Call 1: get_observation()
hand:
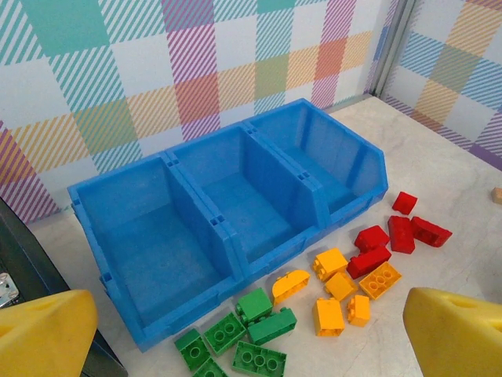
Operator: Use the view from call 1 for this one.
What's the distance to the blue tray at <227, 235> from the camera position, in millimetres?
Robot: 395 mm
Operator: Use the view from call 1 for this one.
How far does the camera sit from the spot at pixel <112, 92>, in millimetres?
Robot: 497 mm
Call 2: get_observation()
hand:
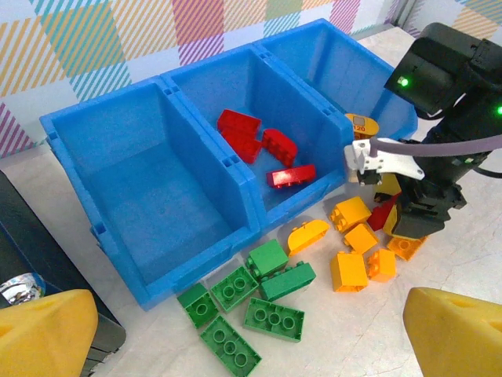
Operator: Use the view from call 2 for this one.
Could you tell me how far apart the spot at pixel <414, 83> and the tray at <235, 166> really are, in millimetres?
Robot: 195 mm
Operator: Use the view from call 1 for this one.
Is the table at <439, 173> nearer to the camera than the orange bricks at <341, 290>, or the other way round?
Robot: The orange bricks
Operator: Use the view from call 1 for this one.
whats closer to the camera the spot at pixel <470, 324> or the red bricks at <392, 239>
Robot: The spot at pixel <470, 324>
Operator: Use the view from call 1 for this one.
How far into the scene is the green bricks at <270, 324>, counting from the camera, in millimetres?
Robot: 398 mm
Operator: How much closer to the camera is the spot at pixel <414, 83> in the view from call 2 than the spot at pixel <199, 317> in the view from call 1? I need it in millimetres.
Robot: 118 mm
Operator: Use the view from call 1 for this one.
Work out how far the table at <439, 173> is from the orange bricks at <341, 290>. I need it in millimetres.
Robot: 387 mm
